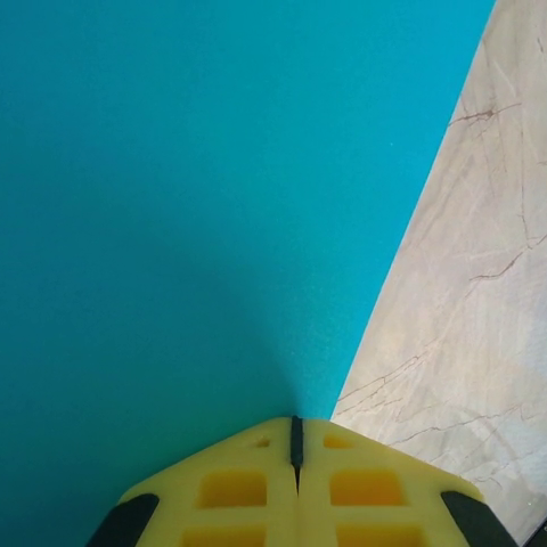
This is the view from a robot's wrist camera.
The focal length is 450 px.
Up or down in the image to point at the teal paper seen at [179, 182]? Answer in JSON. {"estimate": "up"}
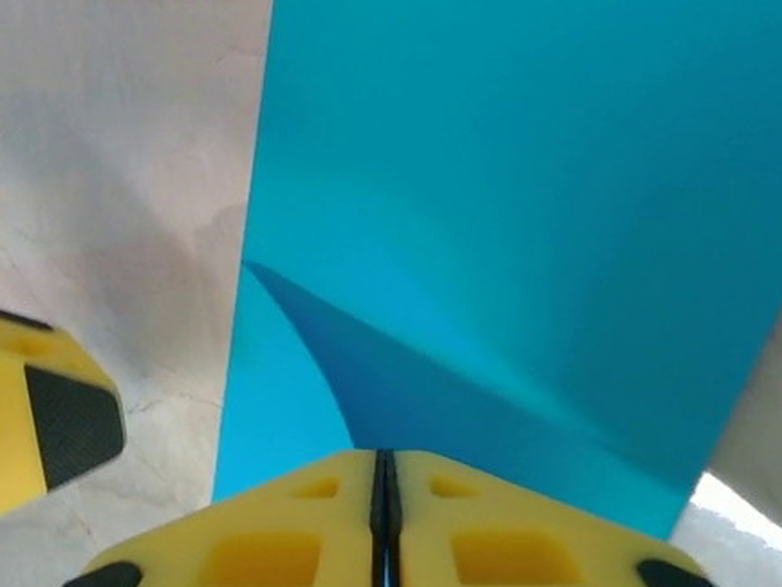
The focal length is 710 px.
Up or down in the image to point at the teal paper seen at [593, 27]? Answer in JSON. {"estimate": "up"}
